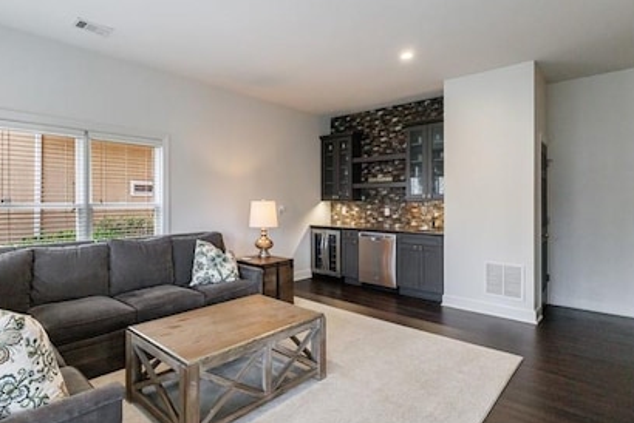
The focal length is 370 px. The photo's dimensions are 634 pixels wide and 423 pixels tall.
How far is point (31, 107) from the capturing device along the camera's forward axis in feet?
9.45

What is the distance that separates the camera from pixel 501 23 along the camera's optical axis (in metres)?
3.23

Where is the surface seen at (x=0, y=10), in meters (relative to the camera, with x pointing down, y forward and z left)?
(-1.58, 2.42, 2.48)

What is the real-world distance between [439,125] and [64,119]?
4.50 m

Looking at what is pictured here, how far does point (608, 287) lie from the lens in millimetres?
4893

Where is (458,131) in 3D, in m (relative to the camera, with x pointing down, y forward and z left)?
(-0.99, 4.75, -1.65)

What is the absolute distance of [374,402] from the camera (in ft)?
8.25

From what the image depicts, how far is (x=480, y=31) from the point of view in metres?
3.36

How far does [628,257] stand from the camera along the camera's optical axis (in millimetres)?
4772

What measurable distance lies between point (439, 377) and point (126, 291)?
267cm

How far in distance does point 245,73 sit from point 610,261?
15.6ft

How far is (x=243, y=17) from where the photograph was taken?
2.81 metres

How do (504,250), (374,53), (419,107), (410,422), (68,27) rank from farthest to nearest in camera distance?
1. (419,107)
2. (504,250)
3. (374,53)
4. (68,27)
5. (410,422)

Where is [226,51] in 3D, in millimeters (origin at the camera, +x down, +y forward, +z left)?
(-1597, 3454, 928)

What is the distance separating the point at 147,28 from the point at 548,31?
3.46 meters

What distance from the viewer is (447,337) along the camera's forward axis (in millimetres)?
3782

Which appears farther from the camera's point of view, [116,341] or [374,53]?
[374,53]

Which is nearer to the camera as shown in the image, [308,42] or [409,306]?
[308,42]

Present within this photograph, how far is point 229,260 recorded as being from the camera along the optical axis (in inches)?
149

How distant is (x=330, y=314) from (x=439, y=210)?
7.85 feet

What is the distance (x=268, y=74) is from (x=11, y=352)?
3.71m

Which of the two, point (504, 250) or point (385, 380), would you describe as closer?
point (385, 380)

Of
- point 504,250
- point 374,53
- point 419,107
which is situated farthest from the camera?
point 419,107
